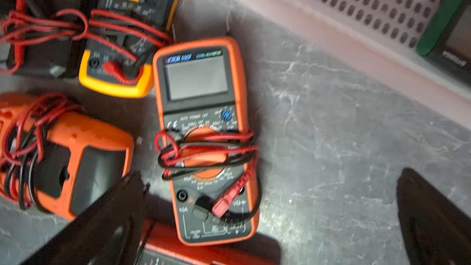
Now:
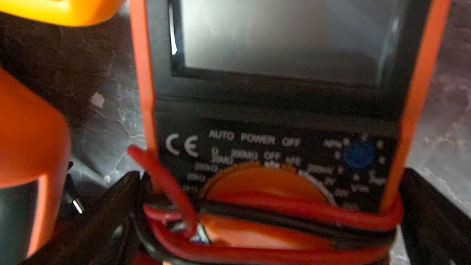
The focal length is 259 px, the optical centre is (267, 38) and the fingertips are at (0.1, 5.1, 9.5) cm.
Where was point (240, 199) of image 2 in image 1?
[192, 140]
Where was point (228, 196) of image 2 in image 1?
[189, 139]
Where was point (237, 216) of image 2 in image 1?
[193, 145]
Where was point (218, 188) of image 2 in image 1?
[185, 138]
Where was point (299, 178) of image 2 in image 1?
[210, 128]
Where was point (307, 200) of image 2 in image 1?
[214, 136]
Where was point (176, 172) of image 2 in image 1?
[171, 136]
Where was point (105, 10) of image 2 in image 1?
[146, 90]
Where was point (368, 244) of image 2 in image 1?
[238, 146]
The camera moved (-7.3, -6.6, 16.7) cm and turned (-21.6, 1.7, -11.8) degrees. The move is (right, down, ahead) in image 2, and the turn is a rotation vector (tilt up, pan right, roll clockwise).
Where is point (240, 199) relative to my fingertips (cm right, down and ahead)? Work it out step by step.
In image 1: (192, 140)
Lens distortion: small
Without the rotation = (192, 140) rotated by (21.6, -1.7, 11.8) degrees = (180, 22)
Disparity in y = 22 - 199 = -177 px
Pixels from centre = 22 - 38 = -16 px
Depth = (focal length × move down - pixels from centre × move ahead) / disparity = (259 × (-6.6) - (-16) × 16.7) / (-177) = (-1709.4 - (-267.2)) / (-177) = -1442.2 / (-177) = 8.1 cm
Right of the camera ≈ -0.8 cm
Down from the camera ≈ 4.7 cm
From the fingertips = (right, down, depth) - fingertips = (-0.8, 4.7, 8.1) - (0.1, 5.1, 9.5) = (-0.9, -0.4, -1.4) cm
If I closed now, would that point be between the fingertips? yes
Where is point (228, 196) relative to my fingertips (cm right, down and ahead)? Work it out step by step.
In image 1: (189, 139)
Lens distortion: small
Without the rotation = (189, 139) rotated by (21.6, -1.7, 11.8) degrees = (177, 20)
Disparity in y = 20 - 196 = -176 px
Pixels from centre = 20 - 38 = -18 px
Depth = (focal length × move down - pixels from centre × move ahead) / disparity = (259 × (-6.6) - (-18) × 16.7) / (-176) = (-1709.4 - (-300.6)) / (-176) = -1408.8 / (-176) = 8.0 cm
Right of the camera ≈ -1.2 cm
Down from the camera ≈ 4.5 cm
From the fingertips = (right, down, depth) - fingertips = (-1.2, 4.5, 8.0) - (0.1, 5.1, 9.5) = (-1.3, -0.6, -1.5) cm
If I closed now, would that point be between the fingertips? maybe
